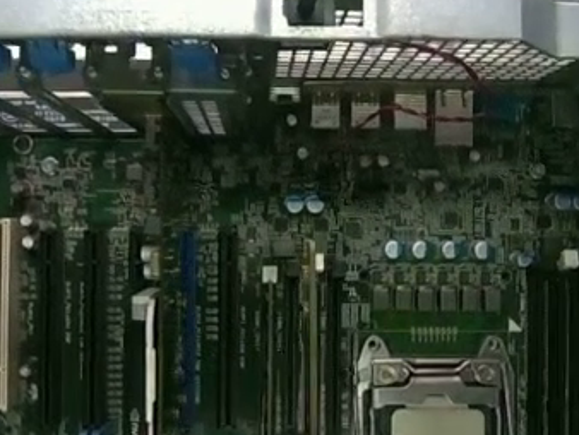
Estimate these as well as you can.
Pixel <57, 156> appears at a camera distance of 31.4cm.
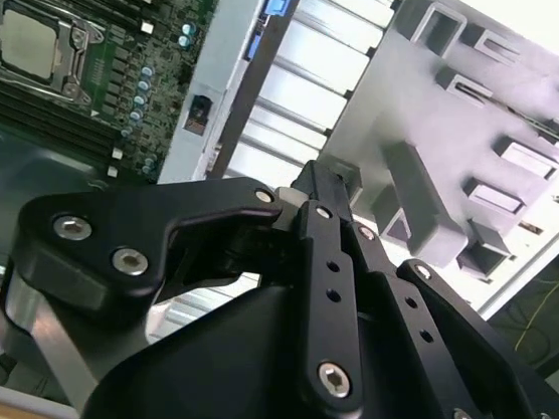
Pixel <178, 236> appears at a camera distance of 9.3cm.
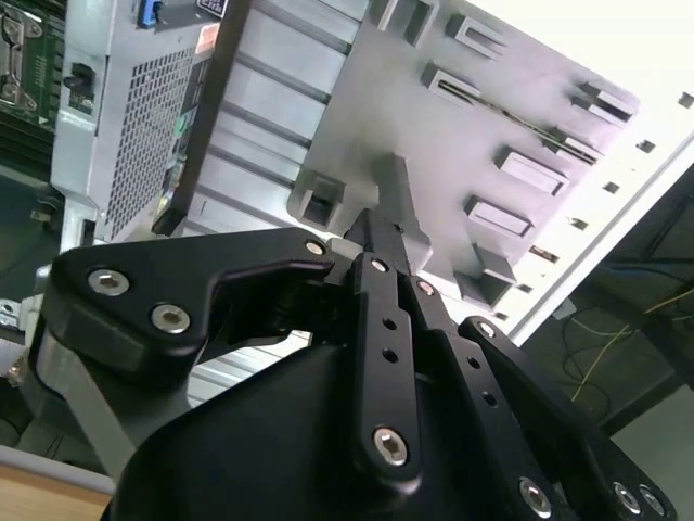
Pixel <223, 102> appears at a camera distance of 34.0cm.
